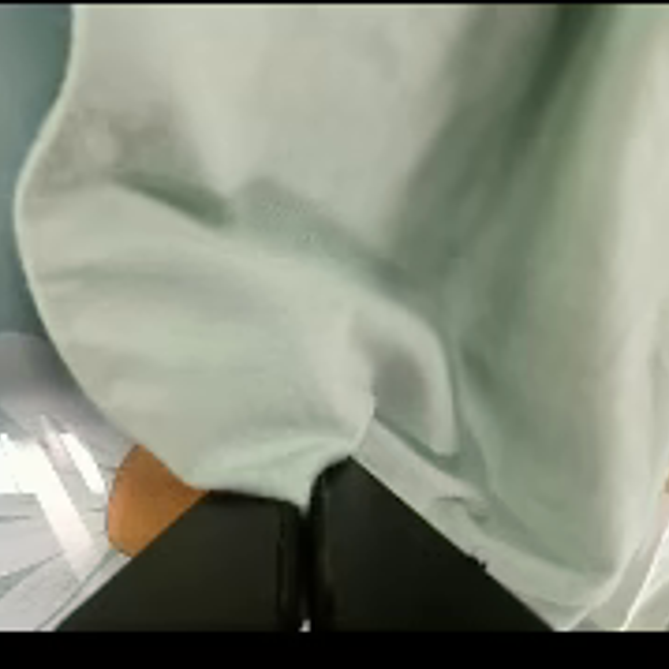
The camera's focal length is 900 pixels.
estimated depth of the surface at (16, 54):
5 inches.
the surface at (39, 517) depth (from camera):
6 inches.
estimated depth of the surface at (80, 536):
7 inches.
